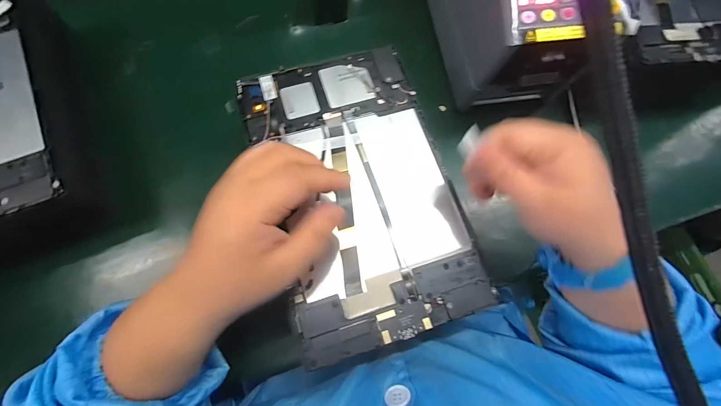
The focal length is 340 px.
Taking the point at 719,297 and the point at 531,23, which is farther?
the point at 719,297

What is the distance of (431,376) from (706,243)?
4.176 ft

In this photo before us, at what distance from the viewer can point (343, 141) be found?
0.279 metres

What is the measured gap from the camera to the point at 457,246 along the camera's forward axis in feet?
0.835

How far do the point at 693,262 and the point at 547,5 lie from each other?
98.8cm

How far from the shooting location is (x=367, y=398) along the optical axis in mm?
245

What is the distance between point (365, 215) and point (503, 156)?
4.22 inches

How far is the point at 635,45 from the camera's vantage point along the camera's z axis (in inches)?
12.50

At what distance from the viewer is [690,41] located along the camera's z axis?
32.7cm

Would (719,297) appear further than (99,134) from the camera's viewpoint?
Yes

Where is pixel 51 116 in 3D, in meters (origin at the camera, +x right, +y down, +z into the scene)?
(-0.260, -0.073, 0.284)

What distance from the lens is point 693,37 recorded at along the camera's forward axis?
328 mm

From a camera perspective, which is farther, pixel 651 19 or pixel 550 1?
pixel 651 19

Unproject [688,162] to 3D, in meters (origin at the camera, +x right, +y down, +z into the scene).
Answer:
(0.378, -0.046, 0.389)

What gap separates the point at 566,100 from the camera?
385 mm

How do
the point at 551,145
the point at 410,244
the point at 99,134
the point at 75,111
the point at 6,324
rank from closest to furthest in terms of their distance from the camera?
1. the point at 551,145
2. the point at 410,244
3. the point at 75,111
4. the point at 99,134
5. the point at 6,324

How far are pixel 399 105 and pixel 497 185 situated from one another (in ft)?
0.389

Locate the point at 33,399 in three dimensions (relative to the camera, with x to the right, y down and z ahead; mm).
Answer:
(-181, 109, 187)

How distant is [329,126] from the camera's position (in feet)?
0.926

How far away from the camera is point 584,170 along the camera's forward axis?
19.3 cm

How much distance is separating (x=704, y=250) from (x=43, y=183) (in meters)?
1.532

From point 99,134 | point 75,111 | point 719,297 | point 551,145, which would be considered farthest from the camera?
point 719,297

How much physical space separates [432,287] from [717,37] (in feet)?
1.252
